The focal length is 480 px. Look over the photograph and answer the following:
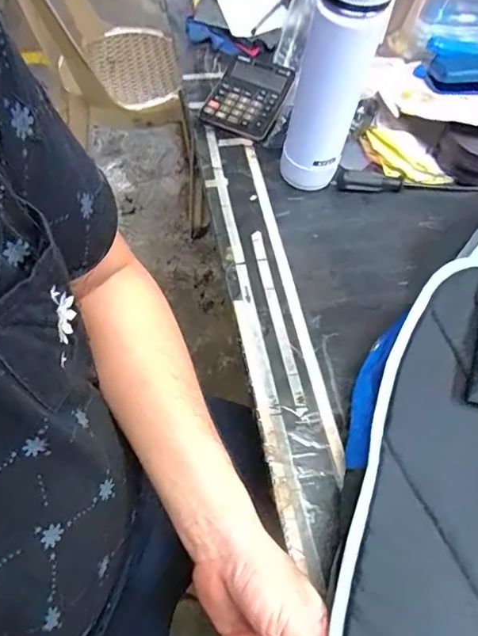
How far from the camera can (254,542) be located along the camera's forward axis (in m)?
0.342

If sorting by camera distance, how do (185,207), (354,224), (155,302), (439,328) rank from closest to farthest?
(155,302) → (439,328) → (354,224) → (185,207)

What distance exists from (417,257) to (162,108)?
944 millimetres

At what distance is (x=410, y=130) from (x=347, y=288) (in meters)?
0.275

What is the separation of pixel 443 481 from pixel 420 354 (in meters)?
0.114

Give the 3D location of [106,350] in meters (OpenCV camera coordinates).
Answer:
(-0.111, 0.028, 0.398)

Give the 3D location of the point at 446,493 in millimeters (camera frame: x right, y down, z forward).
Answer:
(169, 144, 392)

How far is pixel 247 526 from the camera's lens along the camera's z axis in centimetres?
34.9

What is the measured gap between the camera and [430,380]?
0.439m

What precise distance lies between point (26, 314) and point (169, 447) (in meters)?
0.166

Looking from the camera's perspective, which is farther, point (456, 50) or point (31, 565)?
point (456, 50)

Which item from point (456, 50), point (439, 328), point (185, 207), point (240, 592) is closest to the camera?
point (240, 592)

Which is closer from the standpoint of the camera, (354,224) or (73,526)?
(73,526)

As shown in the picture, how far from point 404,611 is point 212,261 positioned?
129.1 cm

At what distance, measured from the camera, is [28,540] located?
0.288m

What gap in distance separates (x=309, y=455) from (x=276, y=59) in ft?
2.052

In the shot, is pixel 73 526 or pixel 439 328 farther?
pixel 439 328

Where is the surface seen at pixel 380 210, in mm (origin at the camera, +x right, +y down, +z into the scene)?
(187, -141, 664)

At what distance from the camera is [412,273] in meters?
0.604

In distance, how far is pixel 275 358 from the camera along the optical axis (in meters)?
0.535

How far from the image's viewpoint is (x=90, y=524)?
1.094 ft

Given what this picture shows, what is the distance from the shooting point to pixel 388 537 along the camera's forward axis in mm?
369

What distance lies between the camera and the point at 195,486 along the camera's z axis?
358 millimetres
